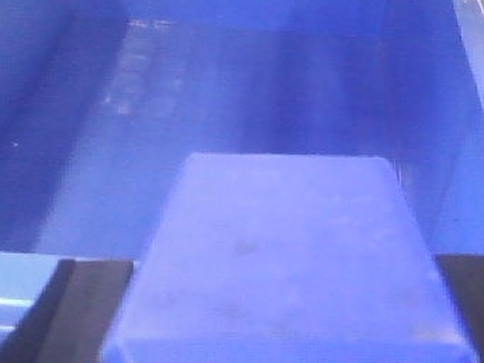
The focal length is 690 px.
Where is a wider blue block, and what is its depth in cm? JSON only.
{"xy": [287, 338], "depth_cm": 7.0}
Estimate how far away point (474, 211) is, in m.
0.345
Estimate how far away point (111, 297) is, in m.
0.095
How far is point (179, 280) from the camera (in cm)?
8.0
